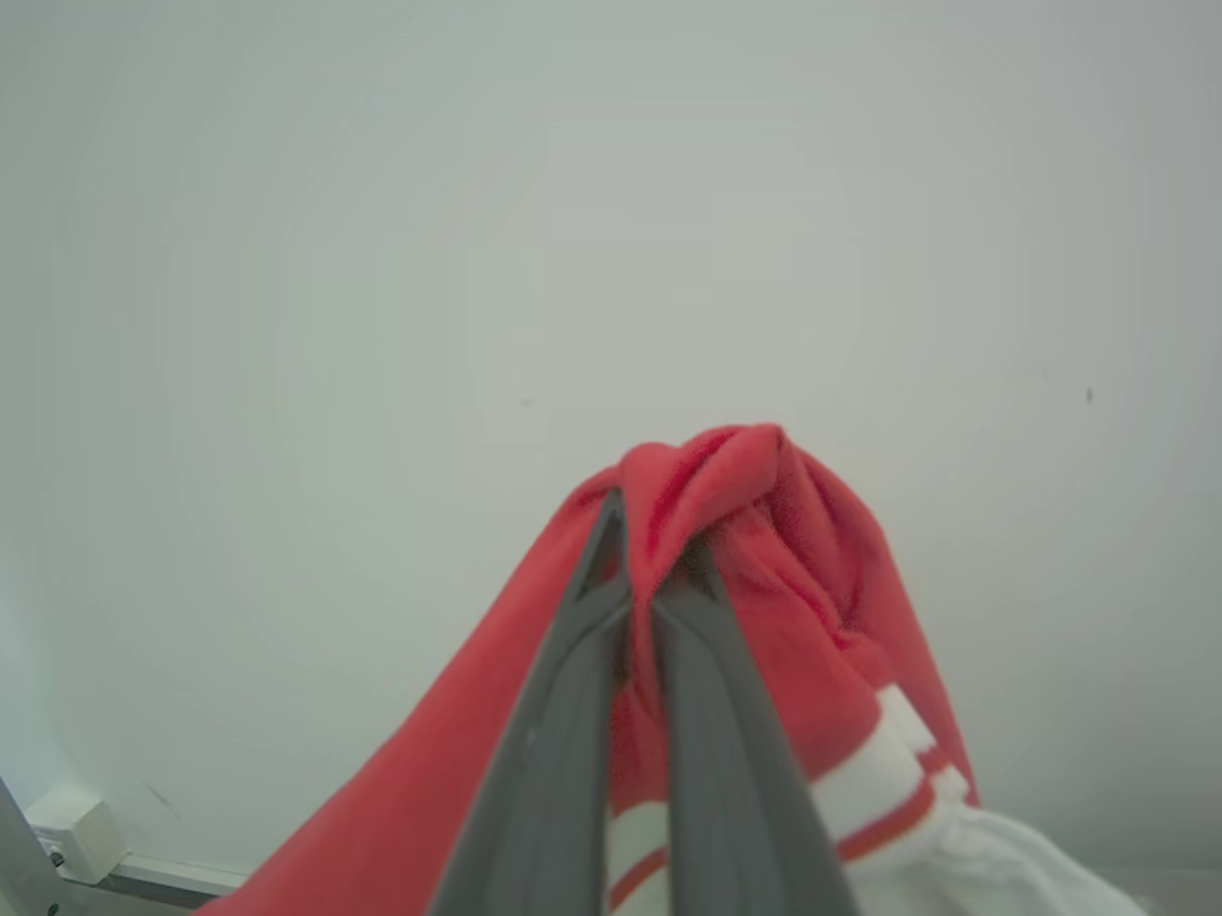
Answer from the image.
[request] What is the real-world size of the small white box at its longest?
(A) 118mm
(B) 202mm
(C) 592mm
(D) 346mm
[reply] (A) 118mm
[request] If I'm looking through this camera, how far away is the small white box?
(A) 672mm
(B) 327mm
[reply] (A) 672mm
